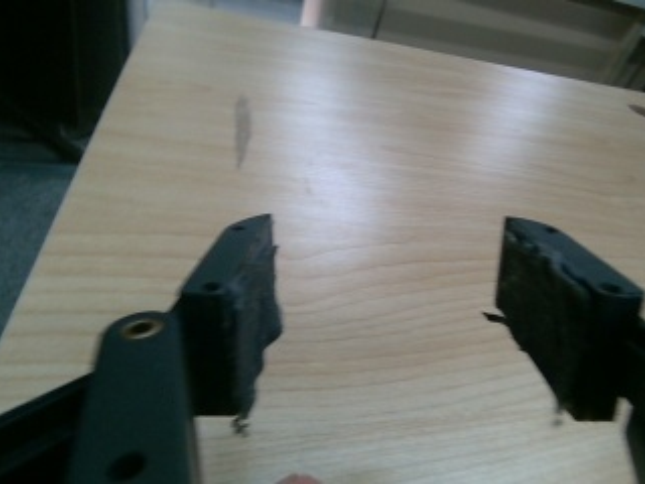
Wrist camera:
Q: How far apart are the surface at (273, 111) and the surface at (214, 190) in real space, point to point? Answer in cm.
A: 9.4 centimeters
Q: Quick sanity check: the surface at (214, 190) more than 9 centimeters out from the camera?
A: Yes
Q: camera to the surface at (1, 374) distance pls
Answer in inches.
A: 4.7 inches
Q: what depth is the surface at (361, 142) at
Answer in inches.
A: 10.6 inches
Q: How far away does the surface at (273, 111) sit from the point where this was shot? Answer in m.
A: 0.271 meters
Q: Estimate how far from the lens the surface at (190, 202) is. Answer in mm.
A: 188 millimeters
